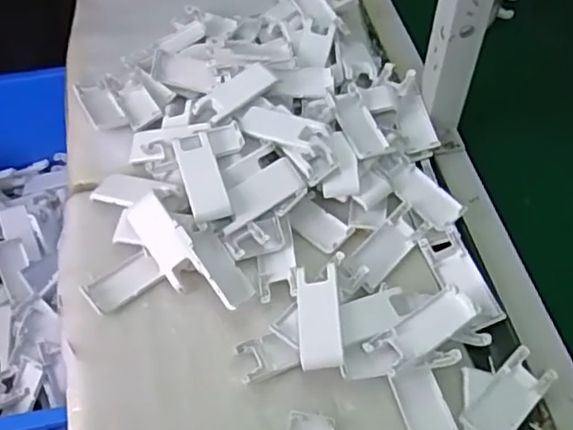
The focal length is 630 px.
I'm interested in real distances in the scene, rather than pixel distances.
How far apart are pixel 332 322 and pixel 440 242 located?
5.91 inches

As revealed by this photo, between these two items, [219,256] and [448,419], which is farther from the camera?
[219,256]

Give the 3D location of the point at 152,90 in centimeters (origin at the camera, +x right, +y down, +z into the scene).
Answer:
(-16.3, -15.2, 76.0)

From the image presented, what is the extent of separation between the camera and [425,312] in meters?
0.572

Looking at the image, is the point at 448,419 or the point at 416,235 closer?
the point at 448,419

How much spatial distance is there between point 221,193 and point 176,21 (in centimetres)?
32.1

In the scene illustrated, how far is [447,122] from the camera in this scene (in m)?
0.728

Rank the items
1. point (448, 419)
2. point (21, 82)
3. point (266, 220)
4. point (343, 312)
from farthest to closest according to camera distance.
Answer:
point (21, 82) → point (266, 220) → point (343, 312) → point (448, 419)

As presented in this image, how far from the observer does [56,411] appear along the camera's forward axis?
1.924ft

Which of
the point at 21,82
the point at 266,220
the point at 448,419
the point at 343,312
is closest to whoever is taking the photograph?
the point at 448,419

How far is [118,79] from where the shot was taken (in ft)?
2.520

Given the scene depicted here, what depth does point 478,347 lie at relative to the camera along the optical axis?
1.891 ft

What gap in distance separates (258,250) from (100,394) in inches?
7.78

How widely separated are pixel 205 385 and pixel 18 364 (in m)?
0.283

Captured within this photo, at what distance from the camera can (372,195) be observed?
0.652 metres

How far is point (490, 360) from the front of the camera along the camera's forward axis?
57.1 cm

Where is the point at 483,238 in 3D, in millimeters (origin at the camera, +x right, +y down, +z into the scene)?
(203, 25, 651)

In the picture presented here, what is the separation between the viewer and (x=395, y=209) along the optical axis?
65.2 centimetres

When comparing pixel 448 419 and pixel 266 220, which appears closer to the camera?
pixel 448 419

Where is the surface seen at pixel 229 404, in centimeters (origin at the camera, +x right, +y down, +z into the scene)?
(-5.0, 16.4, 54.4)

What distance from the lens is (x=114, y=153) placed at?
0.714m

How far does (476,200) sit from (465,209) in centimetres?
4.1

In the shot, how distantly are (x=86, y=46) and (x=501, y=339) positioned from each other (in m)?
0.651
